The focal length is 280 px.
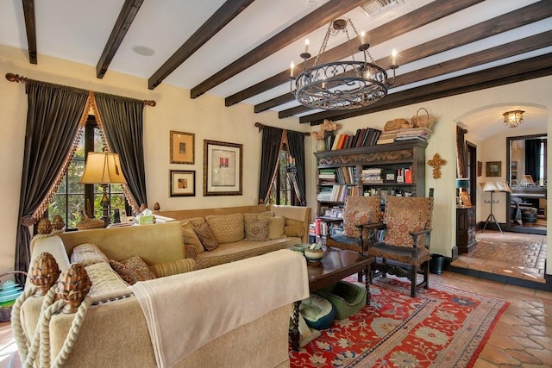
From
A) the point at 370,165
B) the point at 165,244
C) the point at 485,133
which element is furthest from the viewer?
the point at 485,133

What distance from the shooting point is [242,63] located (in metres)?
2.96

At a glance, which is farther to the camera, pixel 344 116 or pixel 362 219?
pixel 344 116

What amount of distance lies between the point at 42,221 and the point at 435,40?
3.63 metres

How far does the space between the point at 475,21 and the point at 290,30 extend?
1.58 metres

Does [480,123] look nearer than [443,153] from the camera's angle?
No

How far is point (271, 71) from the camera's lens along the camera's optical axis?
340 centimetres

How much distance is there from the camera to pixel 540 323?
250cm

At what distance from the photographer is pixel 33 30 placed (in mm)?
2354

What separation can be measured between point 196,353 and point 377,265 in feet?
9.20

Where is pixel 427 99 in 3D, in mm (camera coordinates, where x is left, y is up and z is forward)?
(-2309, 1290, 4219)

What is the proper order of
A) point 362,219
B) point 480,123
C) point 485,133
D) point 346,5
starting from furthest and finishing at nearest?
point 485,133
point 480,123
point 362,219
point 346,5

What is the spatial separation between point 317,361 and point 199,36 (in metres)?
2.77

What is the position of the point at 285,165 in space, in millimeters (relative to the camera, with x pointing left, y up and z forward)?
(-179, 358, 5469)

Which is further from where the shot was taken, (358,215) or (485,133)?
(485,133)

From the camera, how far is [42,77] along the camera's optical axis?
2.94 meters

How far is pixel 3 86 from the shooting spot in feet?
9.02

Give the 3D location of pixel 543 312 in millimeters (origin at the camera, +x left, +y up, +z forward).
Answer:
(-2627, -1261, 2713)

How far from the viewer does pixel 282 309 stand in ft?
4.49

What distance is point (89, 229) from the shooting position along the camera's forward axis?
2240 millimetres

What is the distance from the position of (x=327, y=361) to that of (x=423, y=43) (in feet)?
9.70

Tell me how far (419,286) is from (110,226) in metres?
3.36

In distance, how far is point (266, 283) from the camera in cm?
124
